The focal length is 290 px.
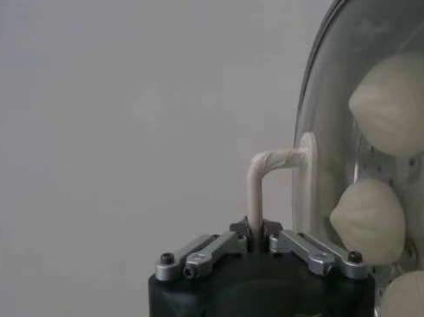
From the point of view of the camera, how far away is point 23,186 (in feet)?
1.684

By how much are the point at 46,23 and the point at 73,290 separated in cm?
47.3

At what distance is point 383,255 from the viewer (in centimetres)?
23.8

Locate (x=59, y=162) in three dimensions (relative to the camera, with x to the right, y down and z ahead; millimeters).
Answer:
(-263, 7, 518)

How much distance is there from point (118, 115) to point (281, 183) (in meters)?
0.323

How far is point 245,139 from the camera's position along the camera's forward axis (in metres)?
0.524

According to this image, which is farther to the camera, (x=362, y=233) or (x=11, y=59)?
(x=11, y=59)

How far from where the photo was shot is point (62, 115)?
52.4 cm

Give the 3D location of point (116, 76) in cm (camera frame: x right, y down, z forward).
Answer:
(-17.2, -15.0, 53.4)

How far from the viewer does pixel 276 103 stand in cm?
52.7

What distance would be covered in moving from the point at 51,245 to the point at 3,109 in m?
0.250

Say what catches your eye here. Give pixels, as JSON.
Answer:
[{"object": "lid handle", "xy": [255, 187]}]

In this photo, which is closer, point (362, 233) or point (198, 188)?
point (362, 233)

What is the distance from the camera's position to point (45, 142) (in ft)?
1.705

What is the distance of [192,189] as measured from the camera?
0.521 m

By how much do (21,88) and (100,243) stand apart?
305mm

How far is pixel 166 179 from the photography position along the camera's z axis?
52.2 centimetres

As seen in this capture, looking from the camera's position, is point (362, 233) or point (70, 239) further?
point (70, 239)
